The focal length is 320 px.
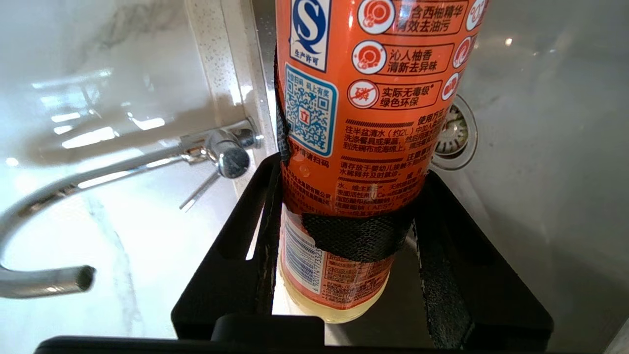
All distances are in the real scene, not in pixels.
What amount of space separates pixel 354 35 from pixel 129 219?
54.7cm

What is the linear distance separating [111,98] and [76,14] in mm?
105

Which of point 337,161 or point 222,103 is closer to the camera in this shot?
point 337,161

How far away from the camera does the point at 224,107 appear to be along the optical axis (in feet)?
1.669

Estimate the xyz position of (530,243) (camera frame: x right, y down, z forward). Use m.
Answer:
(0.262, 0.080, 0.383)

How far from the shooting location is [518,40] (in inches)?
12.72

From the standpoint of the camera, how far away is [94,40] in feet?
1.333

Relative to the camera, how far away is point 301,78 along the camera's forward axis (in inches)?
3.47

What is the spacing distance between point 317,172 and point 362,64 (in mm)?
37

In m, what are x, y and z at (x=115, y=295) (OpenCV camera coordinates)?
(-0.350, 0.208, 0.557)

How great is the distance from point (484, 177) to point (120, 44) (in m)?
0.506

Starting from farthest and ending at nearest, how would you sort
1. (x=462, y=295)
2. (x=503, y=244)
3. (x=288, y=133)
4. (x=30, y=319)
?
(x=30, y=319)
(x=503, y=244)
(x=288, y=133)
(x=462, y=295)

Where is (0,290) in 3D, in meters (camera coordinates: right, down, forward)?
(-0.283, 0.102, 0.286)

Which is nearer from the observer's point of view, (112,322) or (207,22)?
(207,22)

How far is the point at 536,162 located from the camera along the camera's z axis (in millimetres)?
346

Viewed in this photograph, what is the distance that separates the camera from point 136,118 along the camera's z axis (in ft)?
1.534

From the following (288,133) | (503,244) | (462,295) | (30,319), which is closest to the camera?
(462,295)

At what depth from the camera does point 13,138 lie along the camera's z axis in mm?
412

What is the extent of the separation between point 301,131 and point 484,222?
418mm

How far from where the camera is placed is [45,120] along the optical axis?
16.47 inches

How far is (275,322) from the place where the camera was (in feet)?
0.211

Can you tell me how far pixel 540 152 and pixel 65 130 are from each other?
1.935 feet

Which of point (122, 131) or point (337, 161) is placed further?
point (122, 131)
